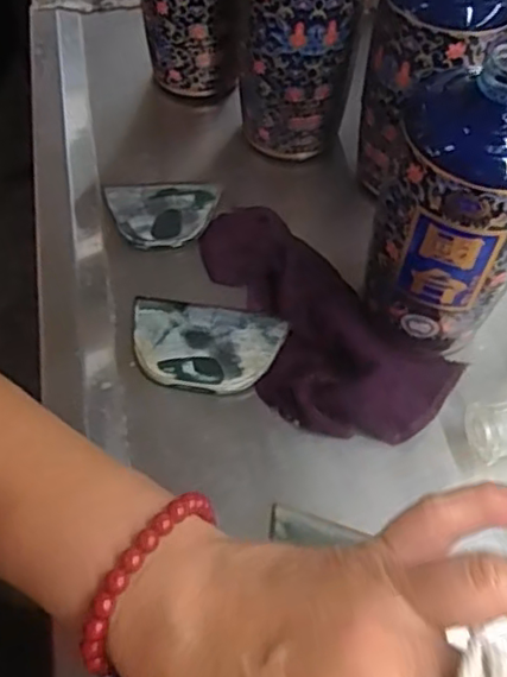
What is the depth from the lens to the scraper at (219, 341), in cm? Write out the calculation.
Edge pixels: (132, 323), (284, 342)
Physical size across the line of sight ≈ 9.2 cm
Size in pixels = √((284 − 132)² + (342 − 323)²) = 153 px
Focal length ≈ 720 px
Depth = focal length × physical size ÷ size in pixels = 720 × 9.2 ÷ 153 = 43.3 cm
